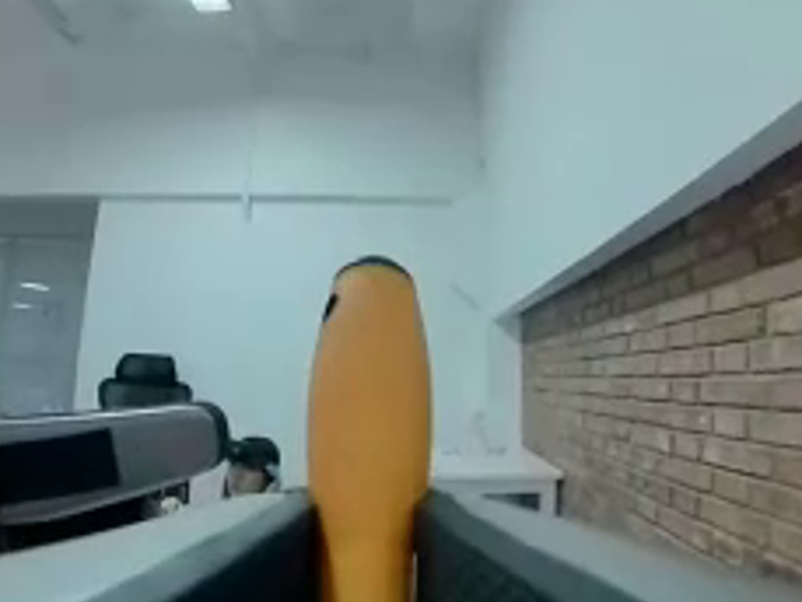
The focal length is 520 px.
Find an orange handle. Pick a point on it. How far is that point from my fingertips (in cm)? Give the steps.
Where the fingertips would meet: at (329, 480), depth ≈ 10.7 cm
Orange handle: at (369, 407), depth ≈ 10.7 cm
Forward = object depth - fingertip depth = 10.7 - 10.7 = 0.0 cm
Right of the fingertips ≈ 0.8 cm
Down from the fingertips ≈ -1.7 cm
Total distance = √(forward² + right² + down²) = √(0.0² + 0.8² + (-1.7)²) = 1.9 cm
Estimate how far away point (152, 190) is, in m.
3.128
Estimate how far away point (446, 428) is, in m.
2.758
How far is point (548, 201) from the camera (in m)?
1.706
